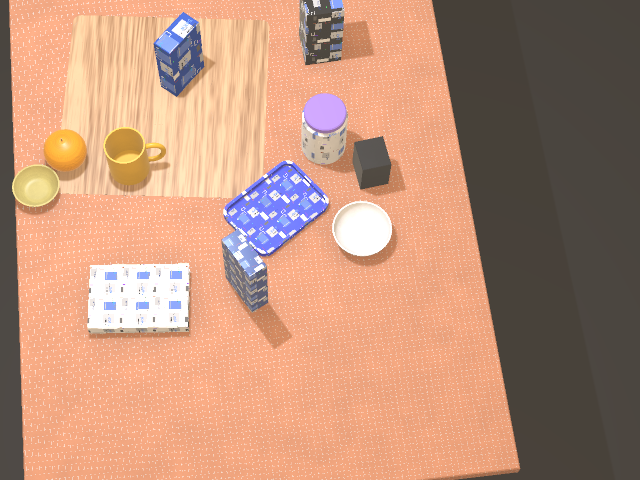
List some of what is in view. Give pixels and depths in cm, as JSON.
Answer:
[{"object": "mug", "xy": [129, 155], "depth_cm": 251.4}, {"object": "box", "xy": [245, 270], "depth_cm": 223.3}]

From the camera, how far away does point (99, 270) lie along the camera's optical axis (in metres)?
2.391

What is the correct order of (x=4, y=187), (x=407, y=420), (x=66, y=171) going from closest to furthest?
1. (x=407, y=420)
2. (x=66, y=171)
3. (x=4, y=187)

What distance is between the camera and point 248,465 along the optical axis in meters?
2.277

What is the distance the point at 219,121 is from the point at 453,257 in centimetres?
54.1

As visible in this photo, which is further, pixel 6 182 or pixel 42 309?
pixel 6 182

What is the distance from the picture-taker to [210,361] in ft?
7.719

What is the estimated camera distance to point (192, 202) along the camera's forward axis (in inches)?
97.70

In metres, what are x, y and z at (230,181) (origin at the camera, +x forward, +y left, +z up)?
(2.501, 0.175, 0.114)

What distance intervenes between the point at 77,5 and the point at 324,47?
0.531 meters

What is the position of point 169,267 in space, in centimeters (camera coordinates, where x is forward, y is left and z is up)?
(239.6, 28.2, -5.2)

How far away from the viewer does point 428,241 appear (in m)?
2.460

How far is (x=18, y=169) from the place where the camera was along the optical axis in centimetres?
250.1

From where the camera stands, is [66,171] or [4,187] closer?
[66,171]

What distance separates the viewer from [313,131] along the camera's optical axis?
241.0 centimetres

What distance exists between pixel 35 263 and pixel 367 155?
0.662 metres

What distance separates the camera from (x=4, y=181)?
337.3 centimetres

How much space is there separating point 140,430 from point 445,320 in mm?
598
